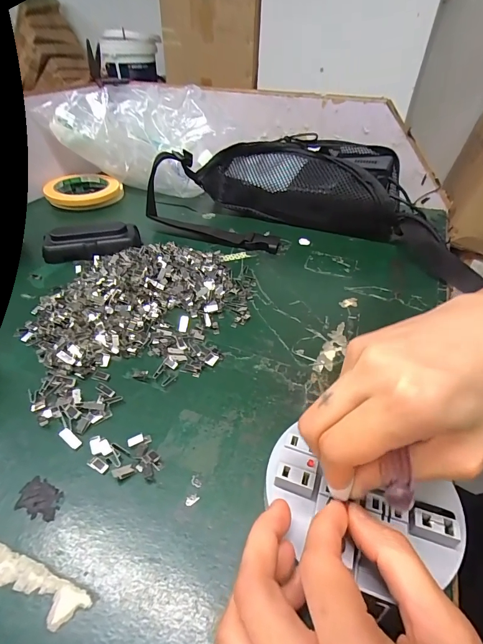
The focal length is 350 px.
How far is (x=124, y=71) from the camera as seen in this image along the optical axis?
142.7cm

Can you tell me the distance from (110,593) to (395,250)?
425mm

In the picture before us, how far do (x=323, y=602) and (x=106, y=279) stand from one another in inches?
11.57

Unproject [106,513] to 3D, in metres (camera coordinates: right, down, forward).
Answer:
(-0.075, 0.107, 0.196)

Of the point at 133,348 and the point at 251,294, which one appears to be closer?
the point at 133,348

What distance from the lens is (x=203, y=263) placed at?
0.379m

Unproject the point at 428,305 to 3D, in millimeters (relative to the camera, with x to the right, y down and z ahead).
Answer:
(187, -16, 350)

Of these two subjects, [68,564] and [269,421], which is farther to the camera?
[269,421]

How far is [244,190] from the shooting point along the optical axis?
0.473 metres

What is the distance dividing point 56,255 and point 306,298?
28.3cm

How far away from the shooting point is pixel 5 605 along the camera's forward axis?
0.164 metres

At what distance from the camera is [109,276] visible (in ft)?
1.091

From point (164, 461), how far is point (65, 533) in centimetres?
6.1

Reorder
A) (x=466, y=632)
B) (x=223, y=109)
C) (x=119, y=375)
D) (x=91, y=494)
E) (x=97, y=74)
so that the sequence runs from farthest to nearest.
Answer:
(x=97, y=74)
(x=223, y=109)
(x=119, y=375)
(x=91, y=494)
(x=466, y=632)

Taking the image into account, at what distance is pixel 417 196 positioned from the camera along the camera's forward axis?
52.5cm

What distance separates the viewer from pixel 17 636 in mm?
156

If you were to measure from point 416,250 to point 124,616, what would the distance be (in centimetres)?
41.2

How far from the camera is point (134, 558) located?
18.0cm

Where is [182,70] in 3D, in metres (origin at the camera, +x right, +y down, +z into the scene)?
(-0.223, -0.954, 1.329)

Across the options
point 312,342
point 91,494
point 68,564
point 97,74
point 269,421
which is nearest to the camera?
point 68,564

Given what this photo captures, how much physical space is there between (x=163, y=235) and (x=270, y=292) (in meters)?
0.186

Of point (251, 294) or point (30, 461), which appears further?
point (251, 294)

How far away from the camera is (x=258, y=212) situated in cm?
48.4
